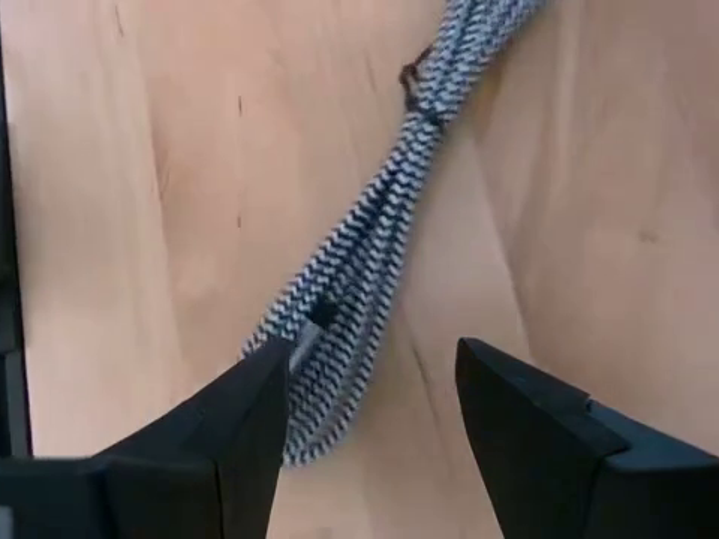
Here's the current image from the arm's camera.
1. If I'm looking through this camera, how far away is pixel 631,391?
10.5cm
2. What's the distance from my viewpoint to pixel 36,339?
14.0cm
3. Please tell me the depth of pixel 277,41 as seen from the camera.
13.5cm
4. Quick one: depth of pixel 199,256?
13.2cm
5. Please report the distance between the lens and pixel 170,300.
13.2cm
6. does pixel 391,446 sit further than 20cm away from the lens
no
